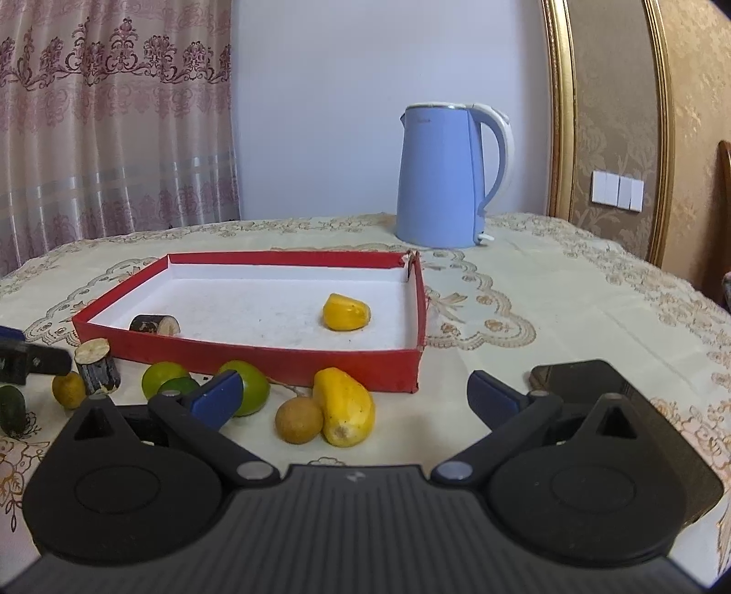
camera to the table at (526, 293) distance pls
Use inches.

About 13.9 inches.

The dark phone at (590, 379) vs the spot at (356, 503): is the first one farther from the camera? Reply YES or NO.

YES

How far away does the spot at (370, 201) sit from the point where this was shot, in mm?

The spot at (370, 201) sits about 1205 millimetres away.

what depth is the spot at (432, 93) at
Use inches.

Close to 37.3 inches.

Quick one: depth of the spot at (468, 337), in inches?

Roughly 10.9 inches.

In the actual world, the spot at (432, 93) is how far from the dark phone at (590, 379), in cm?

Looks like 102.9 centimetres.

